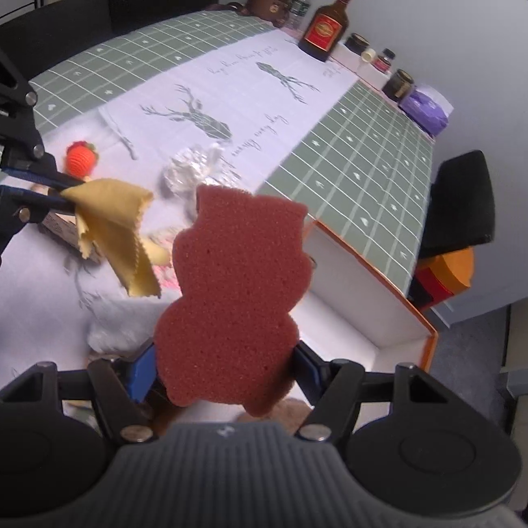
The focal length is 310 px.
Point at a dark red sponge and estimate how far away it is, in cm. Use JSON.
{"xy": [225, 341], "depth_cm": 13.3}
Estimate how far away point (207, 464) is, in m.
0.047
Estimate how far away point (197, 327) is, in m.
0.133
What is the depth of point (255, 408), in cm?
13.0
